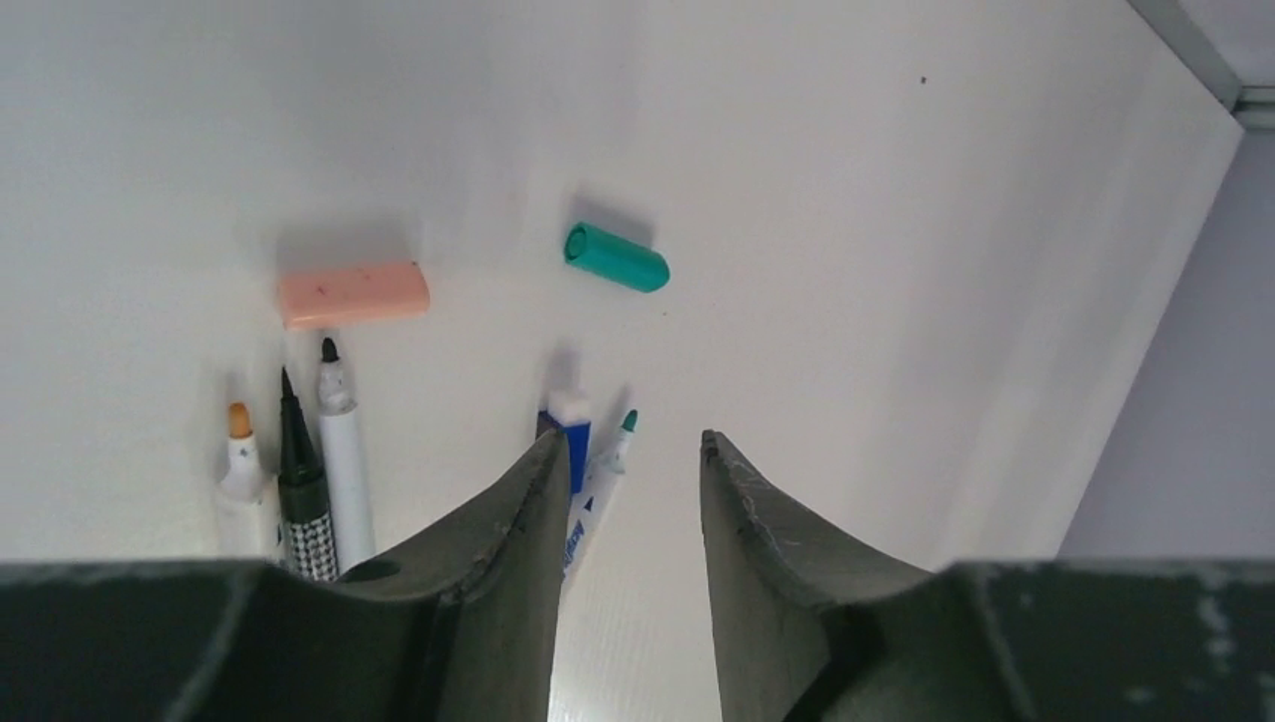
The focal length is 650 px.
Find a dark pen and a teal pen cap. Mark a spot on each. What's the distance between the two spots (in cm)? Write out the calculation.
Dark pen: pixel (301, 482), depth ≈ 14.9 cm
Teal pen cap: pixel (617, 257), depth ≈ 17.9 cm
Difference in the image plane ≈ 9.2 cm
Depth difference = 17.9 − 14.9 = 3.0 cm
Total distance = √(difference in the image plane² + depth difference²) = √(9.2² + 3.0²) = 9.7 cm
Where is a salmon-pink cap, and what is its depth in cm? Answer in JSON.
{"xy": [354, 294], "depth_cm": 14.1}
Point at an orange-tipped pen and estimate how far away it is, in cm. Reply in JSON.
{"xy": [239, 452], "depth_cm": 13.9}
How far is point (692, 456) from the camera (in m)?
0.241
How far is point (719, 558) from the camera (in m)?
0.098
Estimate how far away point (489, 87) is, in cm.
15.0
